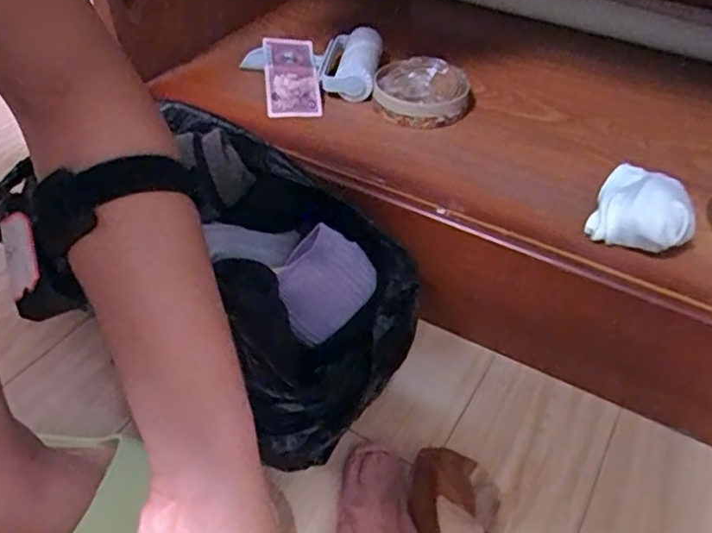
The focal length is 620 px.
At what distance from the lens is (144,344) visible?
0.298m

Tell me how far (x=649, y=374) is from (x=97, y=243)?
0.456m

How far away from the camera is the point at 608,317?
0.527 meters

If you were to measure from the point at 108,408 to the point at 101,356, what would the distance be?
0.153 feet

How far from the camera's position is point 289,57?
69.1 centimetres

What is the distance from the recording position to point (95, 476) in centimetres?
44.7

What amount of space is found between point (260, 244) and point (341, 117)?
20.1cm

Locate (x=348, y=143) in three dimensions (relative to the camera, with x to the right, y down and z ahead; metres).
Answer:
(-0.008, -0.124, 0.629)

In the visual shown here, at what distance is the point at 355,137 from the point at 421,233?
0.137 m

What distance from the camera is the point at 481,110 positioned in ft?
2.238

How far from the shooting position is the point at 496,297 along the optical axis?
22.35 inches

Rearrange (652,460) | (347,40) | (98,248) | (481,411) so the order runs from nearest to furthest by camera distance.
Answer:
(98,248) < (652,460) < (481,411) < (347,40)

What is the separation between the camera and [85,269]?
31.9 cm

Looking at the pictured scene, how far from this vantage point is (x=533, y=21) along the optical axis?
0.887 meters

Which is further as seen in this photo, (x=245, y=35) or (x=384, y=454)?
(x=245, y=35)

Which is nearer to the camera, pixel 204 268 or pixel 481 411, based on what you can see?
pixel 204 268

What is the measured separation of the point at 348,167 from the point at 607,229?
0.778ft

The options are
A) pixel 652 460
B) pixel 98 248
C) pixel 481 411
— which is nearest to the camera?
pixel 98 248

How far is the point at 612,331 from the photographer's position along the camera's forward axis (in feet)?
1.745

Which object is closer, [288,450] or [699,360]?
[288,450]

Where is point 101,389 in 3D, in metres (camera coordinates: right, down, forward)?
(-0.228, 0.110, 0.552)

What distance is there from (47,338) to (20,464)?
165 mm

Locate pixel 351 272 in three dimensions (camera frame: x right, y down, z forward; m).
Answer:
(-0.004, 0.005, 0.498)
